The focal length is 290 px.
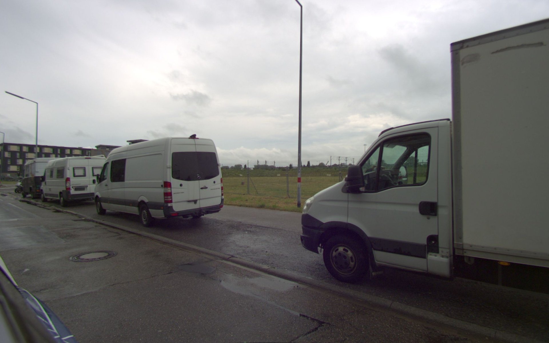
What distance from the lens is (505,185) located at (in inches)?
110

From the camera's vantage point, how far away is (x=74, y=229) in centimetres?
852

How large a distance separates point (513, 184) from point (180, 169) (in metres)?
7.09

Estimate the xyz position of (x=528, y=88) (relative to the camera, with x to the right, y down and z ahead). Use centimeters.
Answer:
(241, -75, 267)

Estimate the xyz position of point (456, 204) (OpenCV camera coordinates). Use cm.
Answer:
(210, 37, 322)

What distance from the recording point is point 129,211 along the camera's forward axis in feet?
30.7

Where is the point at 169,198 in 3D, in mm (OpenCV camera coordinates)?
(-2717, 728, 7739)

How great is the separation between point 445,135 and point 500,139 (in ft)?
1.86

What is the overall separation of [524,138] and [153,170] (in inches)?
313

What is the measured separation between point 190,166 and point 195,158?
36 cm

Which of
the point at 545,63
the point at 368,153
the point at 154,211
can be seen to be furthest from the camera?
the point at 154,211

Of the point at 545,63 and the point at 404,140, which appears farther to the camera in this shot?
the point at 404,140

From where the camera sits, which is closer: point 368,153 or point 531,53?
point 531,53

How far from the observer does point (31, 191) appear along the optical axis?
758 inches

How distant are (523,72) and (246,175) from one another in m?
17.2

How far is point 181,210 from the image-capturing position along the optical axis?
7.86 meters

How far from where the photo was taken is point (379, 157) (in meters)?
3.76

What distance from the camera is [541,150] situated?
2606 millimetres

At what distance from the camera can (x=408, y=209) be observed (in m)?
3.47

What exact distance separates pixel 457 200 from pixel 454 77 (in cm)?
134

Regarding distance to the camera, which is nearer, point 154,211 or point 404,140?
point 404,140

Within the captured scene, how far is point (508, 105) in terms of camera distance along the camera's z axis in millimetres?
2750

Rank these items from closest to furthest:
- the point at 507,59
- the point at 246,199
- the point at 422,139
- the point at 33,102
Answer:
the point at 507,59 < the point at 422,139 < the point at 246,199 < the point at 33,102
